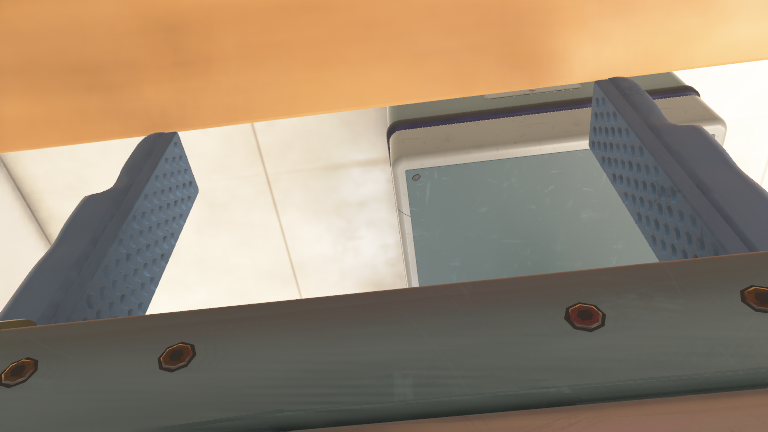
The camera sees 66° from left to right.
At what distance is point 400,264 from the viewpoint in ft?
3.902

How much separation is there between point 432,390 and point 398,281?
115.7 centimetres

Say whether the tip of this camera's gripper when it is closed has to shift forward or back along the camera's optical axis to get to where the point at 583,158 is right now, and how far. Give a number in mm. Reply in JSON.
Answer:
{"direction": "forward", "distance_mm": 600}

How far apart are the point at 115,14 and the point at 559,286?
0.483ft

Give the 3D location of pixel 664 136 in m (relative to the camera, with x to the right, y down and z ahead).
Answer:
(0.059, -0.017, 0.124)

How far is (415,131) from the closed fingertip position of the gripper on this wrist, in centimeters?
65.8

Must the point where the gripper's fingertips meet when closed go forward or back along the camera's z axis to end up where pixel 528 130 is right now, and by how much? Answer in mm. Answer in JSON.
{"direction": "forward", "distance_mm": 613}

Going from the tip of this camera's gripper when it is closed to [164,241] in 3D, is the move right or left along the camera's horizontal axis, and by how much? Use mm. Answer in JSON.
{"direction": "left", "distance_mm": 54}

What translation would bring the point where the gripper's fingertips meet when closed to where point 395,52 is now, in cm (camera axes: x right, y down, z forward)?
(0.3, -2.6, 1.0)

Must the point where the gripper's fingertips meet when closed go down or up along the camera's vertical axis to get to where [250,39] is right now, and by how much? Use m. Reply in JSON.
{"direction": "up", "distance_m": 0.029}

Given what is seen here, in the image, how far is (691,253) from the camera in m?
0.108

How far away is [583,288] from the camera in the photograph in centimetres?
7.5

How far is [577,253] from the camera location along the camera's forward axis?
2.807 ft

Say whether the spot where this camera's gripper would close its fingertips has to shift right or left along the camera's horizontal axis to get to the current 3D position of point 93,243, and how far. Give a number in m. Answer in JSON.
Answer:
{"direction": "left", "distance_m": 0.059}

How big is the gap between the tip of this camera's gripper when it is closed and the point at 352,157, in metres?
0.885

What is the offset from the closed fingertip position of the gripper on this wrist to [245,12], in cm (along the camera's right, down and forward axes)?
(-3.9, -3.5, 0.2)

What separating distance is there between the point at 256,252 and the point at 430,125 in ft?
1.652

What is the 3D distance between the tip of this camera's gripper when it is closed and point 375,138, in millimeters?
866

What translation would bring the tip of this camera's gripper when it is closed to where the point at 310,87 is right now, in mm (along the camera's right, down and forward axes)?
(-23, -17, 16)

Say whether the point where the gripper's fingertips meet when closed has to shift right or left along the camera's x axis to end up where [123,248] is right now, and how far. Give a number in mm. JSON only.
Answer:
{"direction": "left", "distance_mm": 55}
